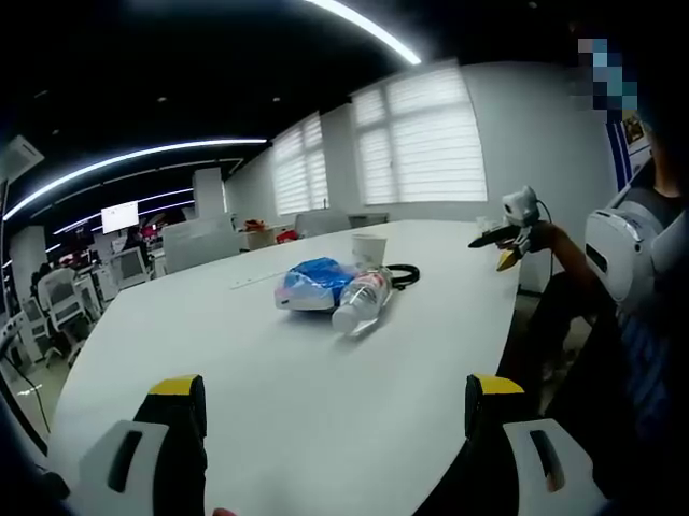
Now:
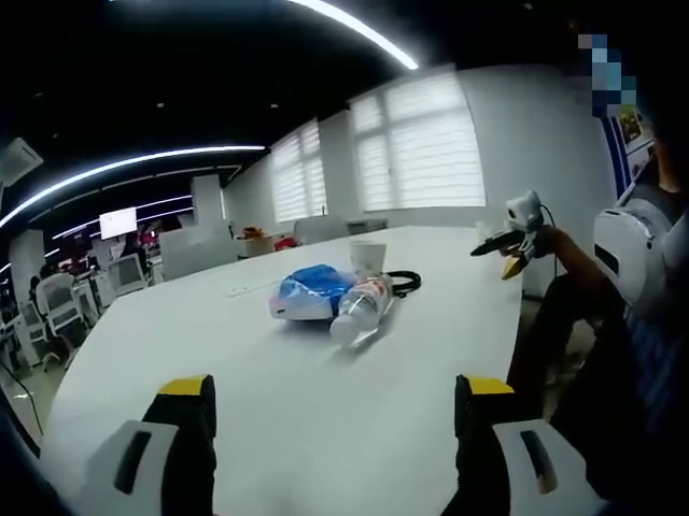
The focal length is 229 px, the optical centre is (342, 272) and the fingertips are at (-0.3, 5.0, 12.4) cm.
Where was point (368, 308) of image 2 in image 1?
[368, 300]
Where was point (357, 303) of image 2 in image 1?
[358, 295]
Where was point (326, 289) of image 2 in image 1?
[328, 281]
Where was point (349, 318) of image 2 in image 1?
[350, 309]
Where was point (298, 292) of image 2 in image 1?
[302, 284]
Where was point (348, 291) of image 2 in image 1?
[349, 283]
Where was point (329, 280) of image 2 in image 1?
[331, 272]
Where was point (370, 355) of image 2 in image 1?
[370, 345]
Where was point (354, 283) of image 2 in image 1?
[355, 275]
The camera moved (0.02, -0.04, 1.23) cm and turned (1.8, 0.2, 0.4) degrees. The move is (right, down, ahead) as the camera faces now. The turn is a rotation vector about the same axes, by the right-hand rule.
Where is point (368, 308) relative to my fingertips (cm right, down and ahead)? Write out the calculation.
In image 1: (368, 300)
Lens distortion: small
Without the rotation = (368, 300) rotated by (-1.8, -0.2, -0.4) degrees = (368, 307)
Shift in y = 307 − 308 = -1 px, too small to triangulate
Depth ≈ 28.6 cm
Right of the camera = (x − centre x) × depth ÷ focal length = (368 − 342) × 28.6 ÷ 229 = 3.2 cm
Down from the camera = (y − centre y) × depth ÷ focal length = (308 − 272) × 28.6 ÷ 229 = 4.5 cm
From the fingertips = (right, down, depth) − fingertips = (3.2, 4.5, 28.6) − (-0.3, 5.0, 12.4) = (3.5, -0.5, 16.2) cm
Would closing now pinch that exact spot? no
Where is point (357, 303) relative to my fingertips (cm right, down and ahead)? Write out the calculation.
In image 1: (358, 295)
Lens distortion: small
Without the rotation = (358, 295) rotated by (-1.8, -0.2, -0.4) degrees = (357, 302)
Shift in y = 302 − 303 = -1 px, too small to triangulate
Depth ≈ 28.5 cm
Right of the camera = (x − centre x) × depth ÷ focal length = (357 − 342) × 28.5 ÷ 229 = 1.9 cm
Down from the camera = (y − centre y) × depth ÷ focal length = (303 − 272) × 28.5 ÷ 229 = 3.9 cm
From the fingertips = (right, down, depth) − fingertips = (1.9, 3.9, 28.5) − (-0.3, 5.0, 12.4) = (2.2, -1.1, 16.1) cm
Would closing now pinch that exact spot? no
